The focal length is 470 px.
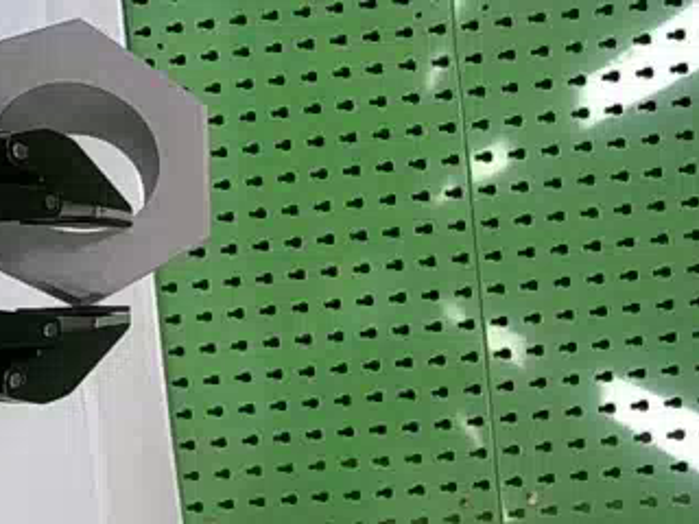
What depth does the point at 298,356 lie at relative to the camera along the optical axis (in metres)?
0.731

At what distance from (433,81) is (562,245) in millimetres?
320

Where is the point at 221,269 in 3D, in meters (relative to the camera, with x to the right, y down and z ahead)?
(-0.201, 0.012, 0.727)

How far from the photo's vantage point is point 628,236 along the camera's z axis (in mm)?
741

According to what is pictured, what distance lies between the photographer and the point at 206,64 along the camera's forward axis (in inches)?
28.42

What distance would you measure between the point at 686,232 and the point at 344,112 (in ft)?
1.810

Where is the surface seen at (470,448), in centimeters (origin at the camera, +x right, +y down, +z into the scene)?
(18.6, 28.9, 73.7)

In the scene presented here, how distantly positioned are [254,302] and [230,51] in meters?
0.393

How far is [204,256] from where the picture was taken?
0.729m

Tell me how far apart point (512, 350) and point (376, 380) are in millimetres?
213

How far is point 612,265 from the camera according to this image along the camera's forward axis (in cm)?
74.1

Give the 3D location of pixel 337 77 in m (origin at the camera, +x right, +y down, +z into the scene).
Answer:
(-0.020, -0.284, 0.727)

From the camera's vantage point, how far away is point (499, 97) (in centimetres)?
73.5

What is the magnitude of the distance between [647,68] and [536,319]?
41.7cm

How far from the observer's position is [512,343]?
0.739 m

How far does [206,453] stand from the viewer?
72.7cm

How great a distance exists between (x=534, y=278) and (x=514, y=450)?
270mm

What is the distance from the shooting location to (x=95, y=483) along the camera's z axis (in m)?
0.526
